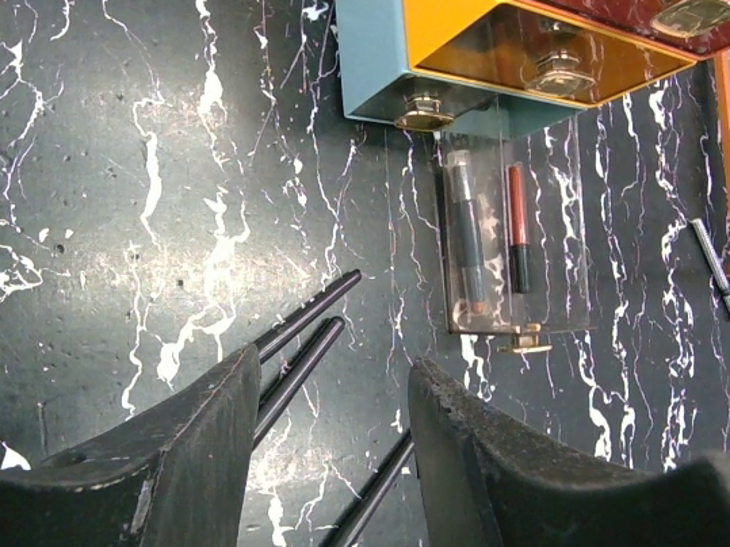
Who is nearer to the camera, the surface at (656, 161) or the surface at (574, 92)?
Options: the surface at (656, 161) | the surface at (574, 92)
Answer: the surface at (574, 92)
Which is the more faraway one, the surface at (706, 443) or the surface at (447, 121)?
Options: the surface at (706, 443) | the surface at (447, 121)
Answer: the surface at (706, 443)
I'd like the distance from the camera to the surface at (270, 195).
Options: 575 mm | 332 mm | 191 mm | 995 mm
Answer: 332 mm
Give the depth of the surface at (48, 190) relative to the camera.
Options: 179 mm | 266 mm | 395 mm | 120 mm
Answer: 266 mm
